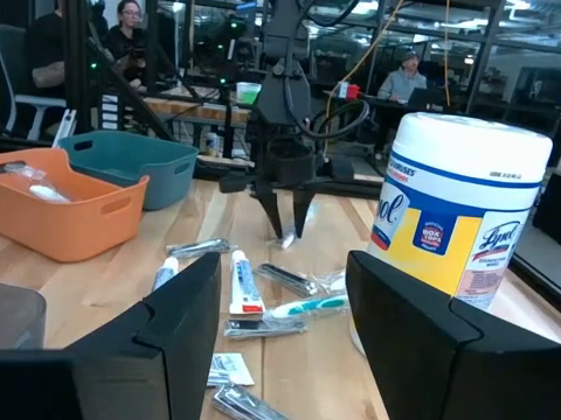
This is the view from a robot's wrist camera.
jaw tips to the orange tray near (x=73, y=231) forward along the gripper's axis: 27.3 centimeters.
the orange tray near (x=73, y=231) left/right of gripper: Left.
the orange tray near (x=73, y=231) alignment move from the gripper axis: Left by 20.6 centimeters, down by 10.5 centimeters.
